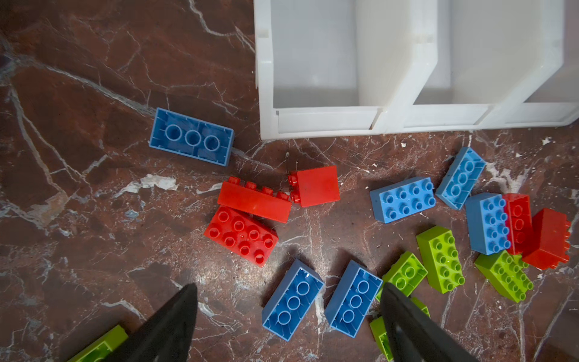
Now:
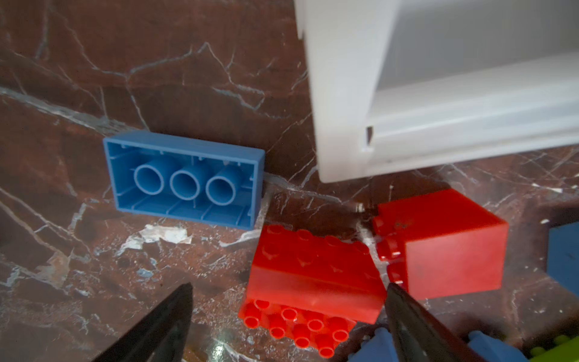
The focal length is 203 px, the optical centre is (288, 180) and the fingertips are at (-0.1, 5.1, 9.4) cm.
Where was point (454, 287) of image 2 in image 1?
[321, 198]
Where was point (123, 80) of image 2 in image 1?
[164, 89]
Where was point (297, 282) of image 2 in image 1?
[247, 194]
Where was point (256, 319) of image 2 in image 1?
[217, 230]
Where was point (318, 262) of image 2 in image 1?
[259, 188]
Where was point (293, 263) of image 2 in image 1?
[245, 185]
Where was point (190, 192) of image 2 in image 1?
[194, 142]
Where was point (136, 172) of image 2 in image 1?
[167, 127]
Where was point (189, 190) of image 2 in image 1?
[194, 141]
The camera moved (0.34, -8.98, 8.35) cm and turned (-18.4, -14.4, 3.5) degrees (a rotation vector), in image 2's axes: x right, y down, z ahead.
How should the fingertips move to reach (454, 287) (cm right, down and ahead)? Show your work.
Match in image 1: (321, 198)
Lens distortion: small
Corrected for the turn = (321, 198) rotated by (18.4, 14.4, -3.5) degrees = (378, 126)
Shift in y = 126 − 287 = -161 px
Pixels from centre = 126 − 180 = -54 px
Depth = (focal length × move down − pixels from centre × move ahead) ÷ shift = (203 × (-8.98) − (-54) × 8.35) ÷ (-161) = (-1822.94 − (-450.9)) ÷ (-161) = -1372.04 ÷ (-161) = 8.5 cm
Right of the camera ≈ 7.0 cm
Down from the camera ≈ 4.2 cm
From the fingertips = (right, down, depth) − fingertips = (7.0, 4.2, 8.5) − (-0.1, 5.1, 9.4) = (7.1, -0.9, -0.9) cm
Is that point where the fingertips would close? no
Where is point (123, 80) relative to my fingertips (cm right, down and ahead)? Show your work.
Match in image 1: (164, 89)
Lens distortion: small
Corrected for the turn = (164, 89) rotated by (18.4, 14.4, -3.5) degrees = (201, 21)
Shift in x = 201 − 123 = 78 px
Pixels from centre = 201 − 288 = -87 px
Depth = (focal length × move right − pixels from centre × move ahead) ÷ shift = (203 × 0.34 − (-87) × 8.35) ÷ 78 = (69.02 − (-726.45)) ÷ 78 = 795.47 ÷ 78 = 10.2 cm
Right of the camera ≈ -8.3 cm
Down from the camera ≈ -4.7 cm
From the fingertips = (right, down, depth) − fingertips = (-8.3, -4.7, 10.2) − (-0.1, 5.1, 9.4) = (-8.2, -9.8, 0.8) cm
Is that point where the fingertips would close? no
